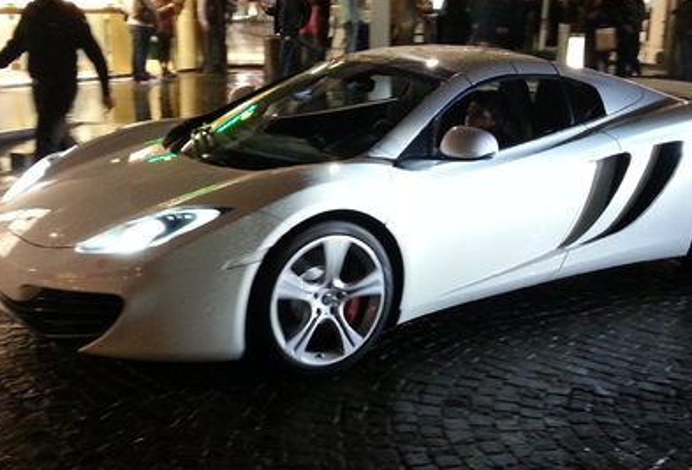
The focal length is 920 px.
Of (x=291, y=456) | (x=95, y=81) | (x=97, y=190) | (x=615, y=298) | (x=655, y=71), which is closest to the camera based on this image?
(x=291, y=456)

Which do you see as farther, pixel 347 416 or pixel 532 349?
pixel 532 349

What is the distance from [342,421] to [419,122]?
1.46 meters

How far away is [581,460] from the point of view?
3.39 m

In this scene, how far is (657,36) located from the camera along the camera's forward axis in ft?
68.4

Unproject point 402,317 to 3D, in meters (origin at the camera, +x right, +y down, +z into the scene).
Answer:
(0.26, 0.38, 4.24)

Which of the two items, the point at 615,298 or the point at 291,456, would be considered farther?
the point at 615,298

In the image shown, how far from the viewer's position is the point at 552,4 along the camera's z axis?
46.5ft

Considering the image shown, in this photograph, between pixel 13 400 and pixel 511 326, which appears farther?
pixel 511 326

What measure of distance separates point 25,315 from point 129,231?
579 millimetres

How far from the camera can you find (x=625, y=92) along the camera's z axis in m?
5.10

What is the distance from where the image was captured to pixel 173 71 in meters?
17.2

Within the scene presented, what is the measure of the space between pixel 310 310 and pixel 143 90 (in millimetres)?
11208

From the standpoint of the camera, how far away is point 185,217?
374 centimetres

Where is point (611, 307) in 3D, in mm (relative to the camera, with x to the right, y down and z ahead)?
(1450, 394, 5017)

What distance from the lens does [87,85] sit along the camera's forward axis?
15.3m

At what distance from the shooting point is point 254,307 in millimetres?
3742

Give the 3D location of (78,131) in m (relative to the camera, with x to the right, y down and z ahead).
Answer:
(-2.98, -1.16, 10.29)

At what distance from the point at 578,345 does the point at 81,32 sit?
4.70 m

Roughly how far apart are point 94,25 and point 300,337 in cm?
1323

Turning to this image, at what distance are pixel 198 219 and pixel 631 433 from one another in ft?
6.29

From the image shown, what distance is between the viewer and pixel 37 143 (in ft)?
24.7

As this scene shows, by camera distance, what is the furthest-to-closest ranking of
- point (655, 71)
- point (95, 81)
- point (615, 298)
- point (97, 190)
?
point (655, 71) > point (95, 81) > point (615, 298) > point (97, 190)
